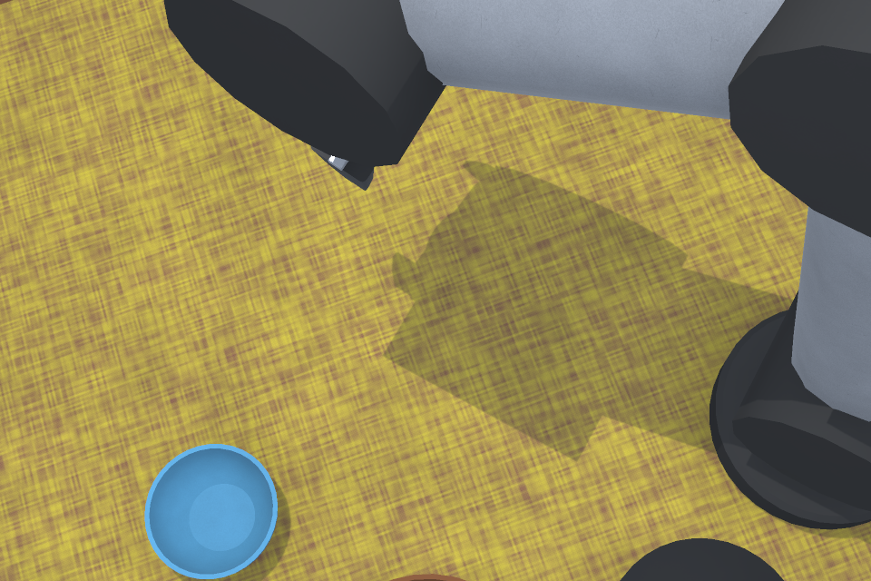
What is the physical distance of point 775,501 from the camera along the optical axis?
745mm

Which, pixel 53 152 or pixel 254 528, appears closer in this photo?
pixel 254 528

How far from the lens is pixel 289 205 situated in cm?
86.4

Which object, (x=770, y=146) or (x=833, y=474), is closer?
(x=770, y=146)

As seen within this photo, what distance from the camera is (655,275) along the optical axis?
32.67 inches

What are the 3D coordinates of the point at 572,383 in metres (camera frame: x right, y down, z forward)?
(0.091, 0.062, 0.810)

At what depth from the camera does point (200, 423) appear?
0.818 meters

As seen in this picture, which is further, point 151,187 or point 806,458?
point 151,187

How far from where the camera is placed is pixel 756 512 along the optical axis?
775mm

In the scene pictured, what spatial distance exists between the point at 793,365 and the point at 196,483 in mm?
387

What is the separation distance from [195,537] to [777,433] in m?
0.375

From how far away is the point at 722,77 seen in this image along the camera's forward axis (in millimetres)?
386

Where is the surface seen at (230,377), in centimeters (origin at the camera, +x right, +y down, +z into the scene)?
(-13.9, 5.9, 82.7)

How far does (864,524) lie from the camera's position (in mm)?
769

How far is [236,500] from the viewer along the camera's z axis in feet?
2.611

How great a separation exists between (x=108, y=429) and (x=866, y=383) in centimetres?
49.2

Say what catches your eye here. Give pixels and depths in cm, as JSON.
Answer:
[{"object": "bowl", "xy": [210, 511], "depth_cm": 79.5}]

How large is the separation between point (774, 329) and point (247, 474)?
0.352 meters
